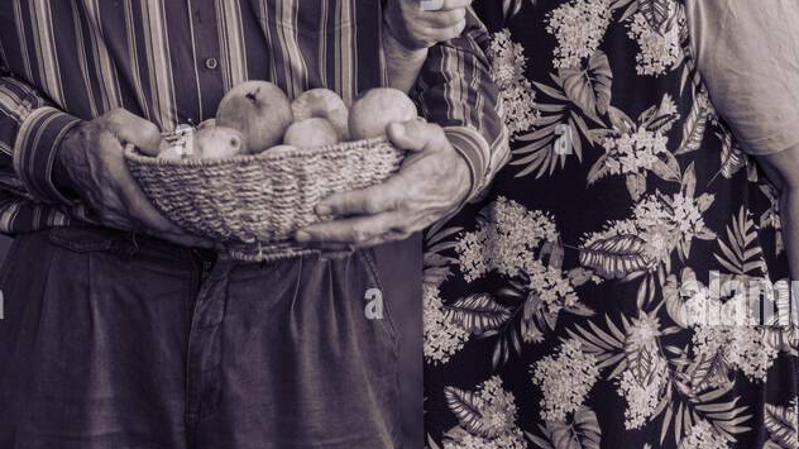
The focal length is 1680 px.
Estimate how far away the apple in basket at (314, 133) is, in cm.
229.5
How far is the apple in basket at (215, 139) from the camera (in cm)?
227.0
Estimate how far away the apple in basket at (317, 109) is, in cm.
237.3
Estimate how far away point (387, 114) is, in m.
2.36
